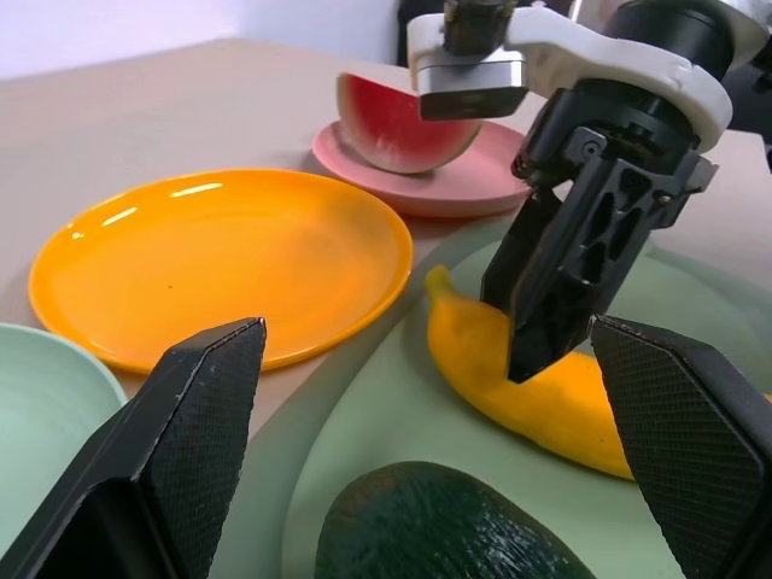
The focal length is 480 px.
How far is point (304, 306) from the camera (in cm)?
25.1
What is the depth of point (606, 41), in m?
0.158
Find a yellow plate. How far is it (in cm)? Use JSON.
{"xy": [217, 259], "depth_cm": 28.4}
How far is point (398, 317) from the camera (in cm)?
24.4
